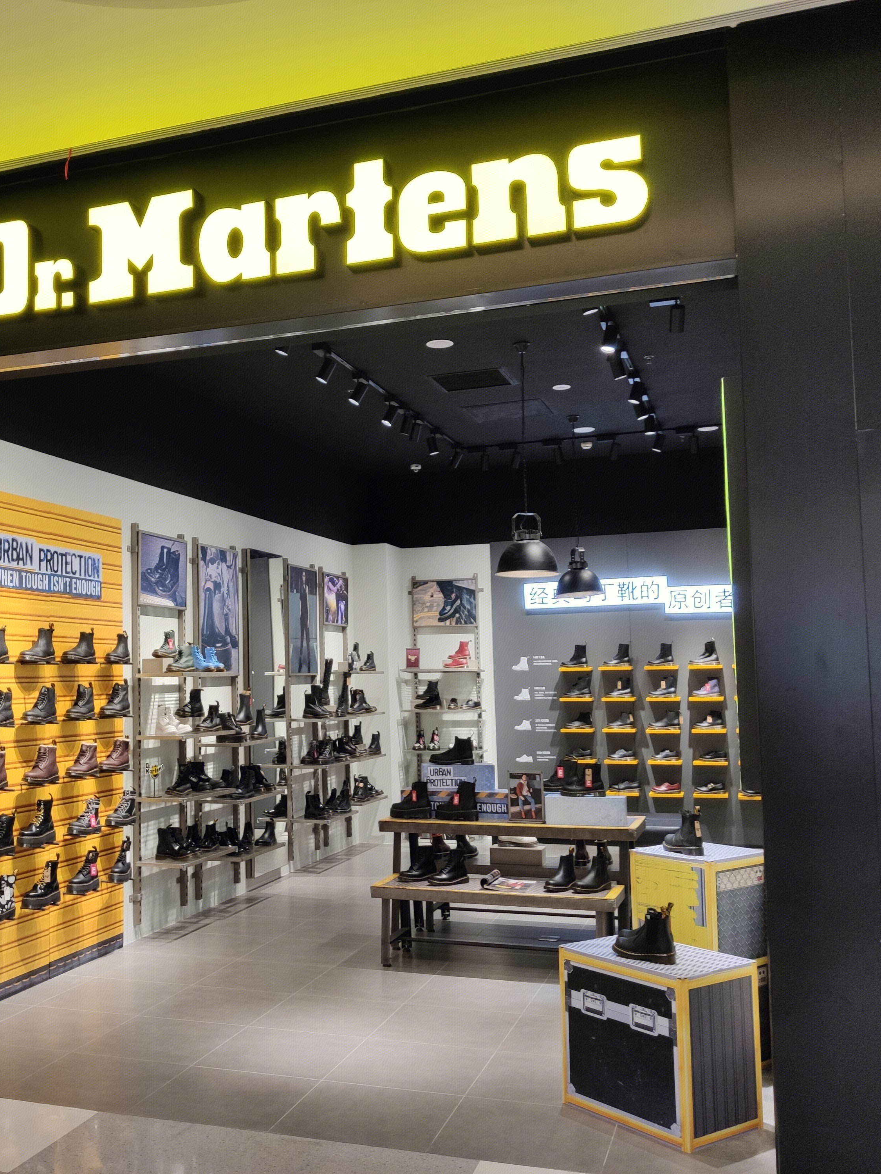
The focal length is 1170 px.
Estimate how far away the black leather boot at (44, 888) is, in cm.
632.9
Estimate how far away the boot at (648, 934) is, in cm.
448.1
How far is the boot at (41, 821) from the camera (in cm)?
631.6
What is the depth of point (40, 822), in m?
6.260
